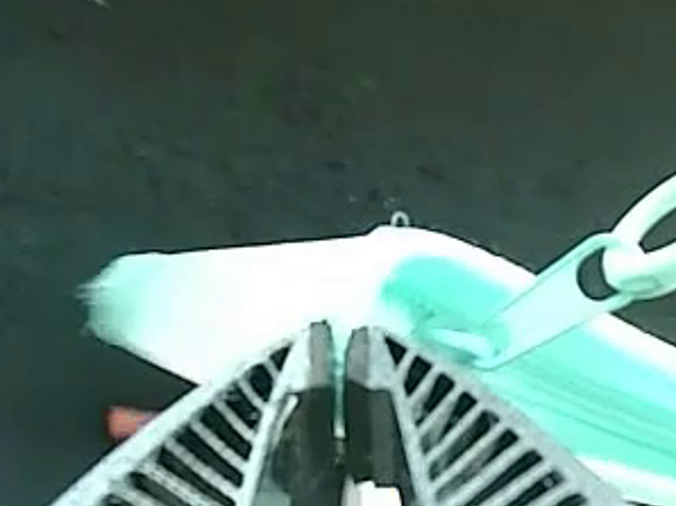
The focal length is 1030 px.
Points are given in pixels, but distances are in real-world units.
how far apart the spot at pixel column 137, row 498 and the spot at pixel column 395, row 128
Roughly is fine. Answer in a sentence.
Going straight from the spot at pixel column 137, row 498 to the spot at pixel column 395, row 128 covers 343 mm.
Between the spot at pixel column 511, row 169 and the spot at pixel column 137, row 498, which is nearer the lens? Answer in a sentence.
For the spot at pixel column 137, row 498 versus the spot at pixel column 511, row 169, closer to the camera is the spot at pixel column 137, row 498.
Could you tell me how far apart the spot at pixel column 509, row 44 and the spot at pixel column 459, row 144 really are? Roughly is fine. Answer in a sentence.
The estimated distance from the spot at pixel column 459, row 144 to the spot at pixel column 509, row 44 is 55 mm.
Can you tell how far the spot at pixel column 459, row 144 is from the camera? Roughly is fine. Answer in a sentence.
Measured from the camera, the spot at pixel column 459, row 144 is 425 mm away.
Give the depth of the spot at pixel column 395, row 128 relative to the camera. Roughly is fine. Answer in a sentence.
The spot at pixel column 395, row 128 sits 431 mm from the camera.
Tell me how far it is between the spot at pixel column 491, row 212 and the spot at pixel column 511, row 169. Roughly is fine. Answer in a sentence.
The distance from the spot at pixel column 491, row 212 to the spot at pixel column 511, row 169 is 22 mm.
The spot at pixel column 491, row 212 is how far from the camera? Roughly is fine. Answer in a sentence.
The camera is separated from the spot at pixel column 491, row 212 by 412 mm.
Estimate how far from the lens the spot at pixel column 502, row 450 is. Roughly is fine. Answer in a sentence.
From where the picture was taken, the spot at pixel column 502, row 450 is about 105 mm away.
